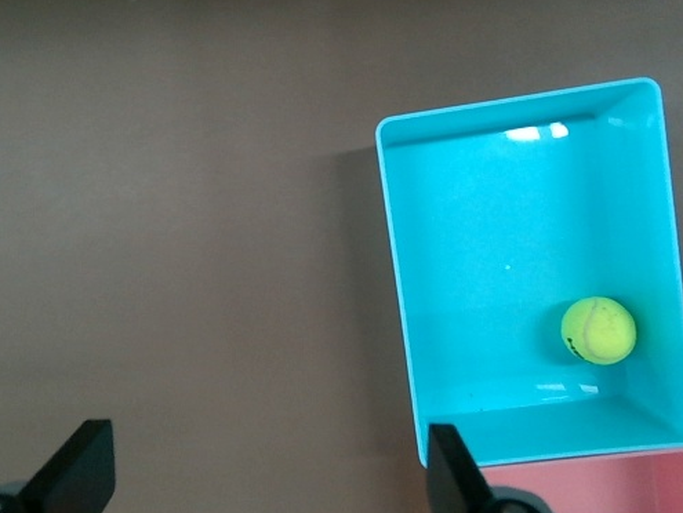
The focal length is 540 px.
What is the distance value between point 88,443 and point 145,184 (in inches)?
19.27

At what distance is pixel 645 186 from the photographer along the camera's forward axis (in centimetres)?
49.6

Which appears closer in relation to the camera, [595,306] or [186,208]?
[595,306]

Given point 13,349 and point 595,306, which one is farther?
point 13,349

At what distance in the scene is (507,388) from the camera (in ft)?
1.924

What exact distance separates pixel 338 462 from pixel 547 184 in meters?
0.375

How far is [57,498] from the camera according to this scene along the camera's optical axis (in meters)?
0.115

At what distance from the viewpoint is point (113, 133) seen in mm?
575

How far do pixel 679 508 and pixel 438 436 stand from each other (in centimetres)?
55.4

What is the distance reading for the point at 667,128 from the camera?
1.837ft

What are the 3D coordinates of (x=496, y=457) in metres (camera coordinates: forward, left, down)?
(0.497, -0.140, 0.182)

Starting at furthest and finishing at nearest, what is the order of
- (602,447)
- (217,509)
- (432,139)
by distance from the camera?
1. (217,509)
2. (432,139)
3. (602,447)

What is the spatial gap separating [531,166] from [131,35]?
0.454 metres

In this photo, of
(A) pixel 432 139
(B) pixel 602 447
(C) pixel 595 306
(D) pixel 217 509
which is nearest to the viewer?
(B) pixel 602 447

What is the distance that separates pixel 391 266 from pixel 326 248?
72mm

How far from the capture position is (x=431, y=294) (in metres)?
0.580

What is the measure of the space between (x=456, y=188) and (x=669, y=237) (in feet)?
0.647

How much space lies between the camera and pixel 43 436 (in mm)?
604

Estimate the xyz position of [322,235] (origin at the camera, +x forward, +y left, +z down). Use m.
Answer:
(0.577, 0.021, -0.023)

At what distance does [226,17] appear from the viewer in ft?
1.843

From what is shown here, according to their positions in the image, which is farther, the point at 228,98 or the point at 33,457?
the point at 33,457

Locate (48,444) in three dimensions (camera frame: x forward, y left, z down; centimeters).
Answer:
(60.4, 34.0, 21.9)

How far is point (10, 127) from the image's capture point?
22.73 inches
